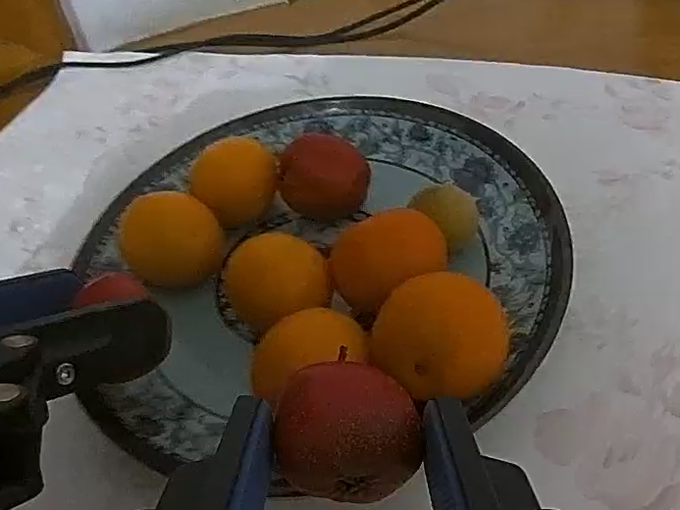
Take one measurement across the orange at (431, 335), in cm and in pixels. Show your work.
Real span ≈ 3.5 cm
Opposite edges: (371, 337), (508, 334)
Span in pixels = sqrt((508 - 371)^2 + (337 - 334)^2) = 137 px
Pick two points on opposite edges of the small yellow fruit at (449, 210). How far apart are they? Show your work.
Real span ≈ 2.2 cm
Opposite edges: (428, 187), (474, 237)
Span in pixels = sqrt((474 - 428)^2 + (237 - 187)^2) = 68 px
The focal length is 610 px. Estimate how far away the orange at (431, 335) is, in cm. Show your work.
Depth = focal length * real span / span in pixels = 610 * 3.5 / 137 = 15.6 cm
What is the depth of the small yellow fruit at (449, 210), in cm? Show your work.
Depth = focal length * real span / span in pixels = 610 * 2.2 / 68 = 19.7 cm
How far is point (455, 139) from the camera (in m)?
0.235
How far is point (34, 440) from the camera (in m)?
0.088
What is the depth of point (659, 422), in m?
0.155
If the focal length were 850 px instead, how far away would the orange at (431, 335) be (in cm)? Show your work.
Depth = focal length * real span / span in pixels = 850 * 3.5 / 137 = 21.7 cm
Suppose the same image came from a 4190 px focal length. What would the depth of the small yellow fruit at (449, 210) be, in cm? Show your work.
Depth = focal length * real span / span in pixels = 4190 * 2.2 / 68 = 135.6 cm
